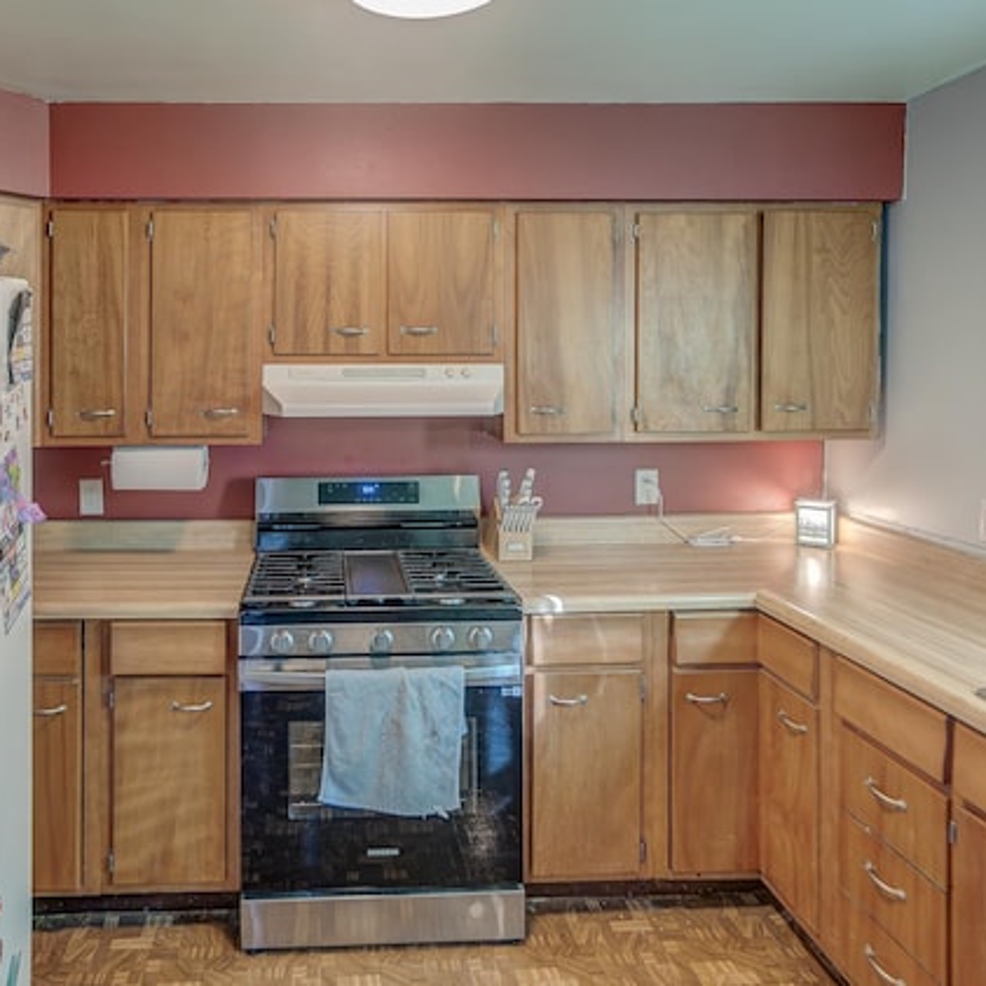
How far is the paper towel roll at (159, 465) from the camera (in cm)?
325.4
